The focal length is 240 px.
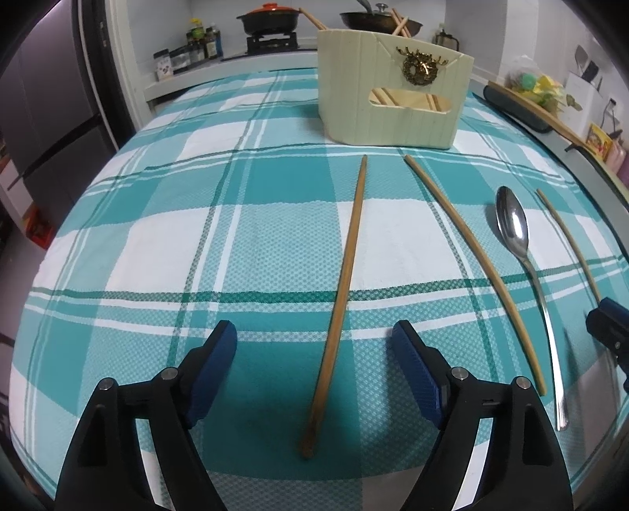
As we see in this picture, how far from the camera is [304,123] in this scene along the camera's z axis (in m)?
0.268

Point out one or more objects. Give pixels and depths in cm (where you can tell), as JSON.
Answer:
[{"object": "metal spoon", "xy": [515, 244], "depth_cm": 14.1}, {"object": "cream utensil holder", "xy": [393, 102]}]

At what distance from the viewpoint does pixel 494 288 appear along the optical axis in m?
0.128

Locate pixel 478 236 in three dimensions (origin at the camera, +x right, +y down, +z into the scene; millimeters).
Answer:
(128, -18, 155)

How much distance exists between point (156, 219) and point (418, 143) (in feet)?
0.899

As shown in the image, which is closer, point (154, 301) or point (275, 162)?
point (154, 301)

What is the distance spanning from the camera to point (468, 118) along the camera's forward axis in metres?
0.324

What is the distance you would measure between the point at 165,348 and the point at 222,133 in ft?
0.862

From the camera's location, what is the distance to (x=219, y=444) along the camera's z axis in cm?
8.2

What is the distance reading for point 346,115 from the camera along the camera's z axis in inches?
8.10

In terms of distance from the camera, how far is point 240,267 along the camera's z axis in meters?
0.143

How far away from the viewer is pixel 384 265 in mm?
141

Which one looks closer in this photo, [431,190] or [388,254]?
[388,254]

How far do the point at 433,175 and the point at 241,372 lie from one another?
22.2cm

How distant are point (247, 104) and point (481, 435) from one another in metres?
0.478

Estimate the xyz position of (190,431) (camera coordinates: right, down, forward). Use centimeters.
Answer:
(-5.9, 8.3, 8.5)

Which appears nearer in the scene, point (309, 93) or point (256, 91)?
point (309, 93)

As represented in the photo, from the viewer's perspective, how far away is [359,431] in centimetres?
8.8
